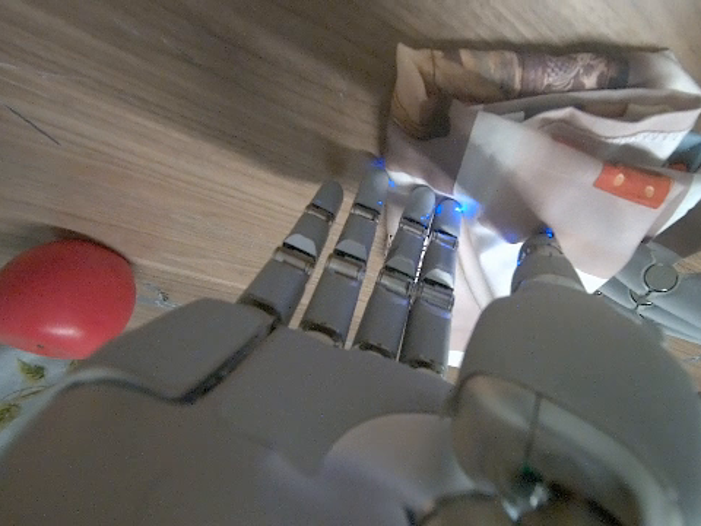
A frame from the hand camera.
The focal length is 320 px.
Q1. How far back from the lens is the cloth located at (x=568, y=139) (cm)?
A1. Around 11.5 cm.

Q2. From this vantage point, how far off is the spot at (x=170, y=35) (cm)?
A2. I'd say 13.9 cm.

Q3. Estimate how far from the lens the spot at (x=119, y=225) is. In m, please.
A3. 0.250 m from the camera.

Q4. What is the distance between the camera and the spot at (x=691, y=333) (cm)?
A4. Looks like 12.5 cm.

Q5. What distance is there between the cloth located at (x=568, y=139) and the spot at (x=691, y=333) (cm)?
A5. About 10.3 cm, straight-line.

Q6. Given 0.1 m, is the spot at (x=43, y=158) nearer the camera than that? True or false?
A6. false

